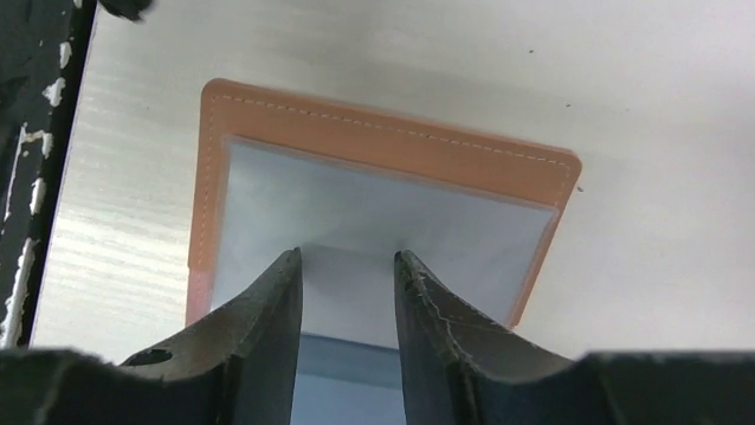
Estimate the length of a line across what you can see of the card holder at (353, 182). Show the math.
True size ≈ 12.0 cm
Opposite edges: (195, 199), (549, 243)
Size in the image = √((549 − 195)² + (243 − 199)²) = 357 px
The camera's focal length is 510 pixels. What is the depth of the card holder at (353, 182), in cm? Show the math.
Depth = focal length × true size / size in the image = 510 × 12.0 / 357 = 17.1 cm
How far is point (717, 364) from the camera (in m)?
0.033
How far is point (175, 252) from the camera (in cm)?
16.8
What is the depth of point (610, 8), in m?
0.179
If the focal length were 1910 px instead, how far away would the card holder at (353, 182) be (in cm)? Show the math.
Depth = focal length × true size / size in the image = 1910 × 12.0 / 357 = 64.2 cm
